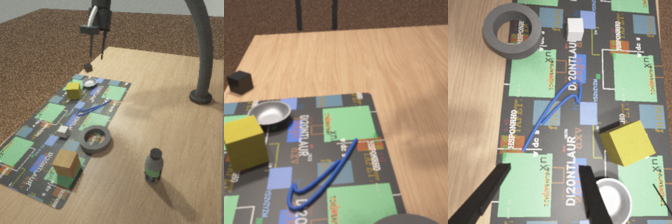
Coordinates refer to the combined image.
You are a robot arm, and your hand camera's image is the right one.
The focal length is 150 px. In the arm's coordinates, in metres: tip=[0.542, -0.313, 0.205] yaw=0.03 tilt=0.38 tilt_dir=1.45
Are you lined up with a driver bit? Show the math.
Driver bit: at (664, 201)
Going straight down, the gripper lands at: (550, 148)
Error right in the image ≈ 0.213 m
Error up in the image ≈ -0.089 m
Image right, in the arm's axes = (cos(yaw), sin(yaw)) = (cos(0.03), sin(0.03)) = (1.000, 0.030)
Image up, in the arm's axes = (-sin(yaw), cos(yaw)) = (-0.030, 1.000)
Move = error right × image right + error up × image up = 0.213 × (1.000, 0.030) + (-0.089) × (-0.030, 1.000) = (0.216, -0.083) m
Target = tip + move = (0.542, -0.313) + (0.216, -0.083) = (0.758, -0.396) m
Distance to move = √(0.216² + (-0.083)²) = 0.231 m
Lined up (within 0.02 m)? 0.231 ≥ 0.02, so no
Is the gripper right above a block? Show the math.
Block: at (574, 29)
Going straight down, the gripper lands at: (550, 148)
Error right in the image ≈ 0.039 m
Error up in the image ≈ 0.234 m
Image right, in the arm's axes = (cos(yaw), sin(yaw)) = (cos(0.03), sin(0.03)) = (1.000, 0.030)
Image up, in the arm's axes = (-sin(yaw), cos(yaw)) = (-0.030, 1.000)
Move = error right × image right + error up × image up = 0.039 × (1.000, 0.030) + 0.234 × (-0.030, 1.000) = (0.032, 0.235) m
Target = tip + move = (0.542, -0.313) + (0.032, 0.235) = (0.574, -0.078) m
Distance to move = √(0.032² + 0.235²) = 0.237 m
Lined up (within 0.02 m)? 0.237 ≥ 0.02, so no
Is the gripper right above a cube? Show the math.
Cube: at (627, 143)
Going straight down, the gripper lands at: (550, 148)
Error right in the image ≈ 0.122 m
Error up in the image ≈ 0.013 m
Image right, in the arm's axes = (cos(yaw), sin(yaw)) = (cos(0.03), sin(0.03)) = (1.000, 0.030)
Image up, in the arm's axes = (-sin(yaw), cos(yaw)) = (-0.030, 1.000)
Move = error right × image right + error up × image up = 0.122 × (1.000, 0.030) + 0.013 × (-0.030, 1.000) = (0.122, 0.017) m
Target = tip + move = (0.542, -0.313) + (0.122, 0.017) = (0.664, -0.296) m
Distance to move = √(0.122² + 0.017²) = 0.123 m
Lined up (within 0.02 m)? 0.123 ≥ 0.02, so no
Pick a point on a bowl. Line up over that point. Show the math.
Bowl: at (616, 199)
Going straight down, the gripper lands at: (550, 148)
Error right in the image ≈ 0.122 m
Error up in the image ≈ -0.087 m
Image right, in the arm's axes = (cos(yaw), sin(yaw)) = (cos(0.03), sin(0.03)) = (1.000, 0.030)
Image up, in the arm's axes = (-sin(yaw), cos(yaw)) = (-0.030, 1.000)
Move = error right × image right + error up × image up = 0.122 × (1.000, 0.030) + (-0.087) × (-0.030, 1.000) = (0.125, -0.083) m
Target = tip + move = (0.542, -0.313) + (0.125, -0.083) = (0.667, -0.396) m
Distance to move = √(0.125² + (-0.083)²) = 0.150 m
Lined up before the move (within 0.02 m)? 0.150 ≥ 0.02, so no
